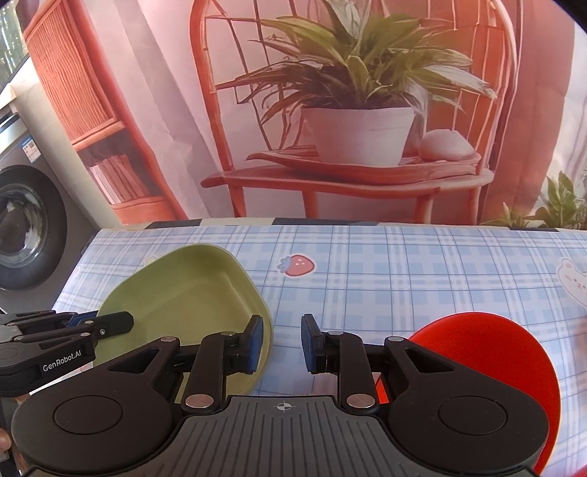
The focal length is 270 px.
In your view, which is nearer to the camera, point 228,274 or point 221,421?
point 221,421

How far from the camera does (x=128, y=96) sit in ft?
1.00

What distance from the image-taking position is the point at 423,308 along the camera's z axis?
0.18m

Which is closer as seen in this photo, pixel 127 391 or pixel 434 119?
pixel 127 391

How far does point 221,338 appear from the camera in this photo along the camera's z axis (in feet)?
0.30

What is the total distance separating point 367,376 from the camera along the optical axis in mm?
66

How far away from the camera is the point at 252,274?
0.773 ft

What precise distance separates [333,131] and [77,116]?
1.392 feet

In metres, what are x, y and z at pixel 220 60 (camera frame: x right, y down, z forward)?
(-0.072, -0.236, 0.263)

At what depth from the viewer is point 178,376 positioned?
0.245 ft

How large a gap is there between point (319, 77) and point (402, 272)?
23.3cm

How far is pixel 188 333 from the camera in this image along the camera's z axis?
0.19m

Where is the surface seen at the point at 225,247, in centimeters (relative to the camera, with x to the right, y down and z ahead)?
(-5.4, -0.9, 26.7)

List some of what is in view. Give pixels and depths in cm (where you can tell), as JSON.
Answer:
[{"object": "front-loading washing machine", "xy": [22, 228]}, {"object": "blue plaid tablecloth", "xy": [404, 264], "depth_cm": 21.1}]

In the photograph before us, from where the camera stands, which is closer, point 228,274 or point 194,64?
point 228,274

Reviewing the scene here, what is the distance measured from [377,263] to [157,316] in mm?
184

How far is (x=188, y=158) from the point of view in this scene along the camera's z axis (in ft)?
1.29

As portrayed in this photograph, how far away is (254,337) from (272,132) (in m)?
0.31
